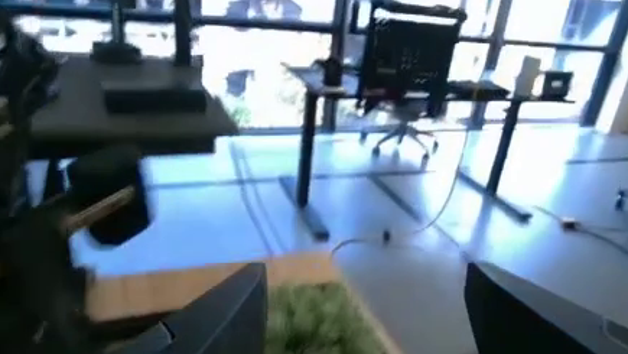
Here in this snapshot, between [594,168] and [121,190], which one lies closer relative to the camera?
[121,190]

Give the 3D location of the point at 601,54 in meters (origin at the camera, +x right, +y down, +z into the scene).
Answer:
(2.854, -1.217, 4.593)

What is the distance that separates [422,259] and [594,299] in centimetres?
80.1

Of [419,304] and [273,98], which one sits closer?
[419,304]

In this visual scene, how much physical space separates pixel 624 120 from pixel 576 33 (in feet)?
3.28

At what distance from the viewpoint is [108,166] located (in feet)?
0.92

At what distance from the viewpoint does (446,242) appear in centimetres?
248.3

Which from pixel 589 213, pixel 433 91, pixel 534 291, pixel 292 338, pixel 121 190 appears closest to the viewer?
pixel 534 291

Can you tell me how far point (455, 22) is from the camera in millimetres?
2253

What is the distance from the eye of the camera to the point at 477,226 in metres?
2.67

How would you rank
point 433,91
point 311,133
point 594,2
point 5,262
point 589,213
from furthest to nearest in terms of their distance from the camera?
point 594,2 > point 589,213 > point 311,133 > point 433,91 > point 5,262

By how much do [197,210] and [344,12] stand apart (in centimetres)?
202.4

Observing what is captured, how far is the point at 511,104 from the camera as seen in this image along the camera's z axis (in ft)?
9.43

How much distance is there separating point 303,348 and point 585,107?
530.2cm

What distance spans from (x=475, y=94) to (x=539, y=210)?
3.227 ft

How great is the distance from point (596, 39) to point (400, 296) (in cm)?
399.7

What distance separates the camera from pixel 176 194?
270.3cm

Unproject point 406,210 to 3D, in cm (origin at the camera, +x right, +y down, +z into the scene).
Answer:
(55.6, 20.2, 279.4)

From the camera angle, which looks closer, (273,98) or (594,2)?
(273,98)

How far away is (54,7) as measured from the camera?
9.669 ft

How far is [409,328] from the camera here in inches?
71.38

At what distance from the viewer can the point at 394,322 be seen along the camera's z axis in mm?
1834

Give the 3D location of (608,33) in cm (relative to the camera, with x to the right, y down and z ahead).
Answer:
(291.8, -141.4, 458.4)
